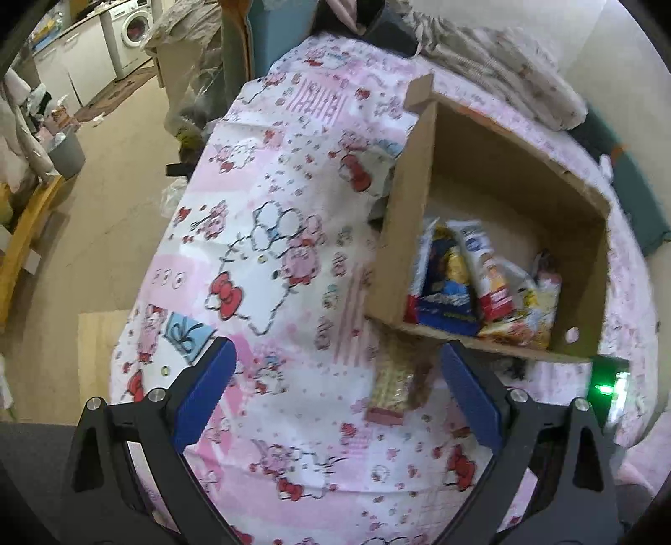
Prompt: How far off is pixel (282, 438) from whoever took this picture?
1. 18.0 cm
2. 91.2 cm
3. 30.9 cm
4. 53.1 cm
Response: 1

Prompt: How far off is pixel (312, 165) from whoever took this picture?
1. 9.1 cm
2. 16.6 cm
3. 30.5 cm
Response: 3

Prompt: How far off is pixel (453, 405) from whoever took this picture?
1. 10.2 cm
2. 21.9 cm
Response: 2

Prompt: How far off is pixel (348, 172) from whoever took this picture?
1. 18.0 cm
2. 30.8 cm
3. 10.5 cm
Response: 2

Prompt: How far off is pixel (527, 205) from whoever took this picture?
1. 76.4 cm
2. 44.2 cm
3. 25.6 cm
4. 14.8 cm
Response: 3

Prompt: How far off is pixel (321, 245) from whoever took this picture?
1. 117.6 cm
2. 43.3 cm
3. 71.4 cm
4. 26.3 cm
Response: 4

